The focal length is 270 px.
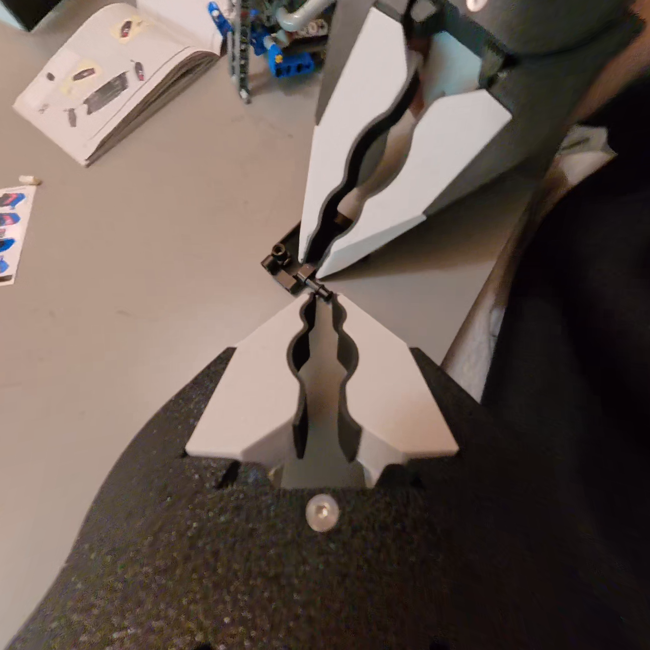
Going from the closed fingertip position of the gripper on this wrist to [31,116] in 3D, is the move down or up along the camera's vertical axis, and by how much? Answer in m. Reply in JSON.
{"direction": "up", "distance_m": 0.148}

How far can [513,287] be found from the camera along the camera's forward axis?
0.156m

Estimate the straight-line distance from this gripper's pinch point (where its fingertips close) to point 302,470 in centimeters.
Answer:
8.8

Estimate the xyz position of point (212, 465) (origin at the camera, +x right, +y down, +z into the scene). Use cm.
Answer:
(-2.5, 3.2, 6.2)

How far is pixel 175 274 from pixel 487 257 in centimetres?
18.4

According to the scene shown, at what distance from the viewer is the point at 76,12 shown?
0.825ft

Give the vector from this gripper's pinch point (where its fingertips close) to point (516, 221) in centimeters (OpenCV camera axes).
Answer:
(11.2, -4.6, 0.7)

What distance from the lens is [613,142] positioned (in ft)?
0.570

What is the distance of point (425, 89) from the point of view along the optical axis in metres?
0.124

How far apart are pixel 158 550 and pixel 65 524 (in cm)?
14.3

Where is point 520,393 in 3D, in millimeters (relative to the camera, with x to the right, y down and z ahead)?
(97, 34, 136)

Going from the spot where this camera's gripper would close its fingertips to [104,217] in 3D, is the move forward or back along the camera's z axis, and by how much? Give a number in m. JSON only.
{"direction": "forward", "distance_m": 0.030}

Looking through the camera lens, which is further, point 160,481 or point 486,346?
point 486,346

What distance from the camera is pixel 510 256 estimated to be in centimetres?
16.0

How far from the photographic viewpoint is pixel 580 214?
0.156 meters

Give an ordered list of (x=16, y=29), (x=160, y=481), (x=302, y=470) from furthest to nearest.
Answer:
1. (x=16, y=29)
2. (x=302, y=470)
3. (x=160, y=481)

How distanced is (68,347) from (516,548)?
0.702 ft

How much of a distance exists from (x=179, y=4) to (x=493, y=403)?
373mm

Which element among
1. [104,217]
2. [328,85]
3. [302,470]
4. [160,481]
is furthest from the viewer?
[104,217]

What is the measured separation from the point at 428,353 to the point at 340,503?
106 mm

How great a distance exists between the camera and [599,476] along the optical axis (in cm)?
11.3

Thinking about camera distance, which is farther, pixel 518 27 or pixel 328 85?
pixel 328 85

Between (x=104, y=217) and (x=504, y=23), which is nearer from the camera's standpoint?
(x=504, y=23)

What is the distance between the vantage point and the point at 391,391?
0.261 ft

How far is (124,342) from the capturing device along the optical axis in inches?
6.16

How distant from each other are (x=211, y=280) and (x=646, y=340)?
21.0cm

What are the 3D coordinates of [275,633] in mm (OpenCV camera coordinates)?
(-7, 43, 38)
